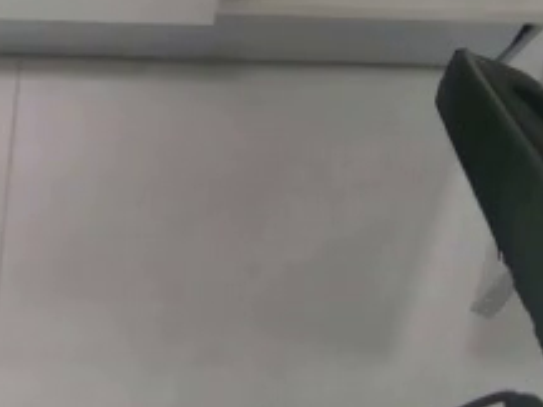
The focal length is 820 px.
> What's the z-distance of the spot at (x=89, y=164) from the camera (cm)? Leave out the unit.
87.2
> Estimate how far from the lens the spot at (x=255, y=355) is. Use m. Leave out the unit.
0.799
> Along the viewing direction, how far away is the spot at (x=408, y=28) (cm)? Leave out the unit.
99.6
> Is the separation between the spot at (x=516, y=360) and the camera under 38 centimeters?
no
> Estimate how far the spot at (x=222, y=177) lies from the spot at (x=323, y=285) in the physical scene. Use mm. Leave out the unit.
155
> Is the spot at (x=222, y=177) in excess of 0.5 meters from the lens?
yes
